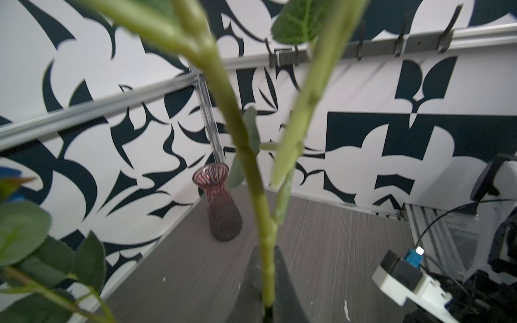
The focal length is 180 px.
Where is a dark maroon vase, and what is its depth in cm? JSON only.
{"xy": [209, 177], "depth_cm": 48.6}
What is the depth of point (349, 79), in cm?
49.2
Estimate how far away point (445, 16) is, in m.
0.37
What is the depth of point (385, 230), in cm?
52.9
